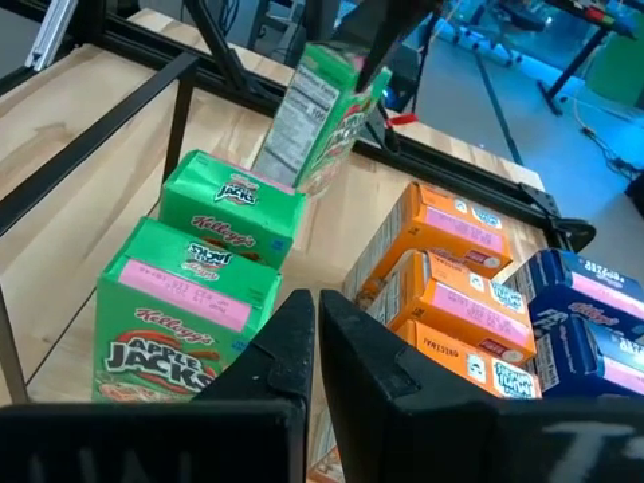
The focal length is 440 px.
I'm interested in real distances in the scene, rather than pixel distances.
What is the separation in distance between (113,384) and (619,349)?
282mm

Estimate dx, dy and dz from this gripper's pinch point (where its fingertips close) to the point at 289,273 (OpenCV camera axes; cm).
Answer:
(-2.9, 0.9, 26.3)

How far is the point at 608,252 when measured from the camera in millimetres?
2720

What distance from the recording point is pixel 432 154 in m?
0.695

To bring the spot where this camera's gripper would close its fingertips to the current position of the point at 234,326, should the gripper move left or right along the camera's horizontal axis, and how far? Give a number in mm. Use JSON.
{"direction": "left", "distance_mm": 37}

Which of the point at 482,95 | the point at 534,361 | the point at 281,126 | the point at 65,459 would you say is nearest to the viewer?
the point at 65,459

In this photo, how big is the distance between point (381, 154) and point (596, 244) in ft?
8.500

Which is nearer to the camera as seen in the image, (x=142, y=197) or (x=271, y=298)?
(x=271, y=298)

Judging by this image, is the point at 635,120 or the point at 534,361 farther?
the point at 635,120

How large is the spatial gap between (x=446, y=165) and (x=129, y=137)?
0.466 metres

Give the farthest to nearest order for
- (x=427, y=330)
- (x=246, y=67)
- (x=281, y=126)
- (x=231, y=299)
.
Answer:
1. (x=246, y=67)
2. (x=281, y=126)
3. (x=427, y=330)
4. (x=231, y=299)

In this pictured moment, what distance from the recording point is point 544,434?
3.6cm

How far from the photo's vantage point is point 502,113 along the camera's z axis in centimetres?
376.4

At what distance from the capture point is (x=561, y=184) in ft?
10.380

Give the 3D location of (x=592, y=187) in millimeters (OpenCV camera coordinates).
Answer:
(1969, -399, 3361)

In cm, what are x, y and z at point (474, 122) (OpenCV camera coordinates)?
(111.1, -87.5, 331.0)

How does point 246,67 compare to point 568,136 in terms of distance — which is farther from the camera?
point 568,136

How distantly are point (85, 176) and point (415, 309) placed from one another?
35.2 centimetres

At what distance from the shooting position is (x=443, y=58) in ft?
13.711

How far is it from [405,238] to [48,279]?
0.276 metres

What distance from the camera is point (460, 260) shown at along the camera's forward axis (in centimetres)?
29.9

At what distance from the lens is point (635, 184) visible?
138.13 inches

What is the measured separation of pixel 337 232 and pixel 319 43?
0.816 ft

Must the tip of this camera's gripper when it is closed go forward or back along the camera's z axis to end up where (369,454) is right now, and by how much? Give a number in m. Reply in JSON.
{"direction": "back", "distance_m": 0.042}

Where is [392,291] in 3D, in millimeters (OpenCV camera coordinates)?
(41, 30, 263)

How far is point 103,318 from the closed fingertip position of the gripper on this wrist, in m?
0.127

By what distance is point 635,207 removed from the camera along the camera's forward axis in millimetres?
3408
